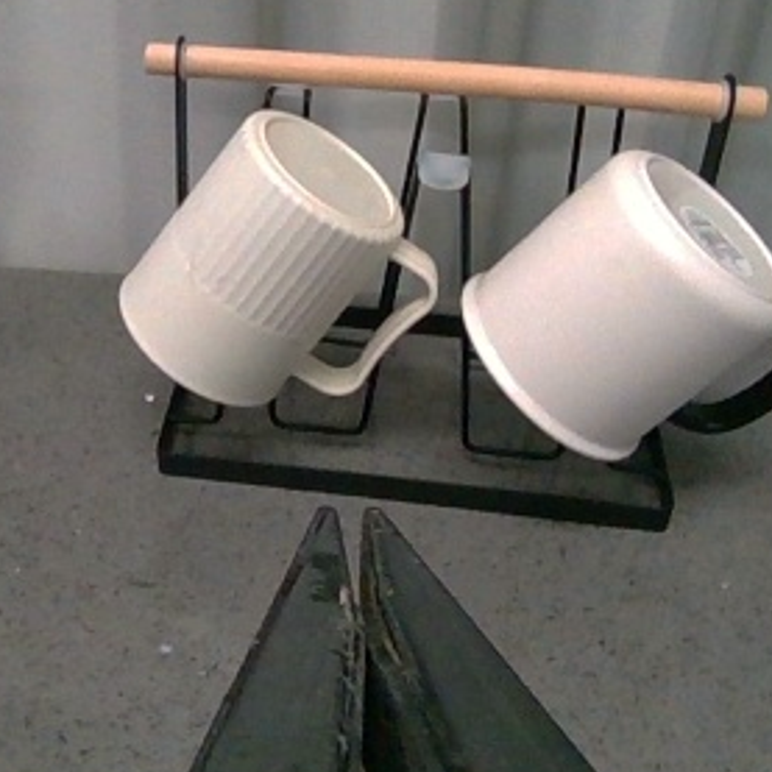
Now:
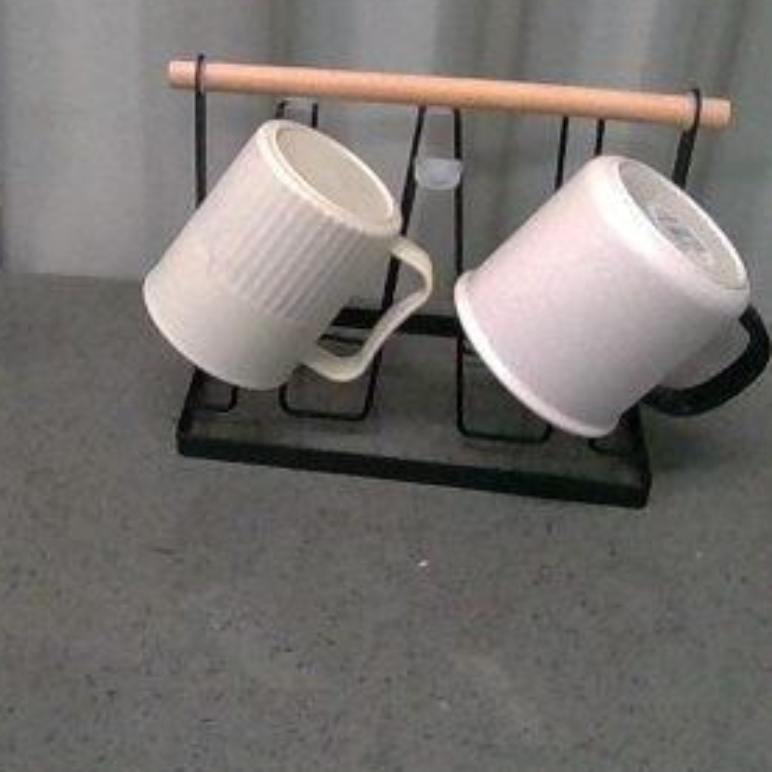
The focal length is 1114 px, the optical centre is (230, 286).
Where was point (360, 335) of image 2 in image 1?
[358, 338]
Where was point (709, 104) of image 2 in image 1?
[744, 94]
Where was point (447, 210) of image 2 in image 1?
[452, 208]
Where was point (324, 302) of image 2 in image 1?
[318, 312]
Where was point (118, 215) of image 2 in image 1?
[94, 207]
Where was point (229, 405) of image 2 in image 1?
[215, 417]
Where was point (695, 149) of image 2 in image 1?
[727, 141]
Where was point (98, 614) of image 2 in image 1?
[71, 659]
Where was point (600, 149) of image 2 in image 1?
[620, 138]
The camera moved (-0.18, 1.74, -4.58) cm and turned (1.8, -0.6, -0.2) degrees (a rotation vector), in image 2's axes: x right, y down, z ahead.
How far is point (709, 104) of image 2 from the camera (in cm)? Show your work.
In image 1: (744, 94)
Lens distortion: small
With the camera's turn undone = (744, 94) rotated by (-1.8, 0.6, 0.2) degrees = (756, 131)
Parallax in x = 756 − 709 = 47 px
Pixels from centre = 756 − 230 = 526 px
Depth = (focal length × move right − pixels from centre × move ahead) ÷ parallax = (1114 × (-0.18) − 526 × (-4.58)) ÷ 47 = (-200.52 − (-2409.08)) ÷ 47 = 2208.56 ÷ 47 = 47.0 cm
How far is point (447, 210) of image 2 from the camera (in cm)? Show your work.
In image 1: (452, 208)
Lens distortion: small
With the camera's turn undone = (452, 208) rotated by (-1.8, 0.6, 0.2) degrees = (464, 244)
Parallax in y = 244 − 210 = 34 px
Pixels from centre = 244 − 286 = -42 px
Depth = (focal length × move down − pixels from centre × move ahead) ÷ parallax = (1114 × 1.74 − (-42) × (-4.58)) ÷ 34 = (1938.36 − 192.36) ÷ 34 = 1746 ÷ 34 = 51.4 cm
